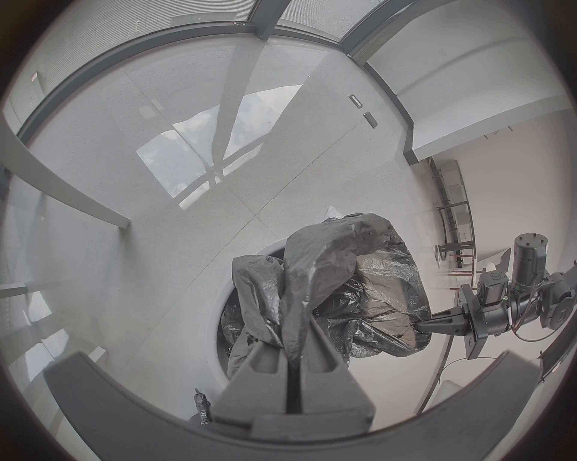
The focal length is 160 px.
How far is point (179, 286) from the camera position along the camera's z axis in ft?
0.952

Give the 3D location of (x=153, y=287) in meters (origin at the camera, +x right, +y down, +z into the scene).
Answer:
(-0.293, 0.121, 0.261)

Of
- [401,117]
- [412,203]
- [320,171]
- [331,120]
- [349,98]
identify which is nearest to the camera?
[320,171]

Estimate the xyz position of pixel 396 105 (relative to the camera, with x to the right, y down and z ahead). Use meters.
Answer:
(1.517, -1.768, 1.513)

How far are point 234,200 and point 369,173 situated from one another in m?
0.667

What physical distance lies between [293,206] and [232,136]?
0.911 ft

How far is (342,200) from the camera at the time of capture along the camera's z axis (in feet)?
1.851

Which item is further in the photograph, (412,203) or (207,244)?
(412,203)

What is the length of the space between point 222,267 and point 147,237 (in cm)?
18.7

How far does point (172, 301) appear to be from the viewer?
0.907 feet

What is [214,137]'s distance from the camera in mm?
368

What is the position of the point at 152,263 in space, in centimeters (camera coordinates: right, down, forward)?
(-29.4, 7.0, 26.8)

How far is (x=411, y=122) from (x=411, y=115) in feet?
0.362

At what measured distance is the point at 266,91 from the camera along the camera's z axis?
477 mm

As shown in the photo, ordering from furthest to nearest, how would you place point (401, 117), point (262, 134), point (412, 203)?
point (401, 117) > point (412, 203) > point (262, 134)

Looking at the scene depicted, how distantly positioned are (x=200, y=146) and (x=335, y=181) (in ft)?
1.521

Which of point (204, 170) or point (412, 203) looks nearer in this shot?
point (204, 170)

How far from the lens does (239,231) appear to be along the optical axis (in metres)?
0.375

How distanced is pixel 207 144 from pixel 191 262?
1.008 feet

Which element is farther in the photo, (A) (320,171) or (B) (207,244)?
(A) (320,171)

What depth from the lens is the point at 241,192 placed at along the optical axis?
389 mm

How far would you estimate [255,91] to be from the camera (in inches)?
17.87

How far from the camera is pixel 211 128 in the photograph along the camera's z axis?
0.365 m
